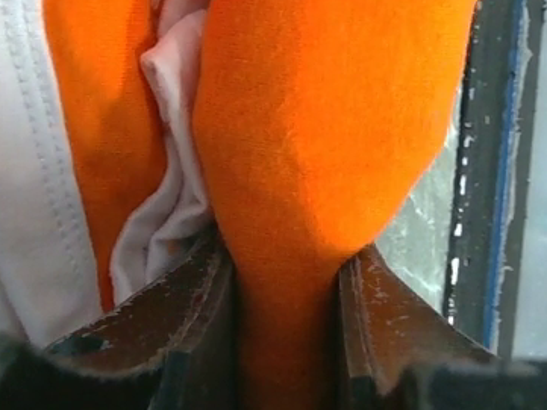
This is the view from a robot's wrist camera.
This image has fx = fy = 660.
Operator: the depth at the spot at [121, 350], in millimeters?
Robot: Somewhere near 76 millimeters.
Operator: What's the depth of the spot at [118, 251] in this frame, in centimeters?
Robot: Its depth is about 11.5 centimeters.
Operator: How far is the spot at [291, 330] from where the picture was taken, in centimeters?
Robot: 8.3 centimeters, roughly.
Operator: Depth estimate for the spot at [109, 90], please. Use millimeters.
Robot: 106 millimeters from the camera.
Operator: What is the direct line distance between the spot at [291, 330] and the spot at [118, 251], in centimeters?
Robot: Straight line: 4.4 centimeters.
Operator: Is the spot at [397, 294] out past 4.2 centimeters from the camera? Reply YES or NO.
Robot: YES.
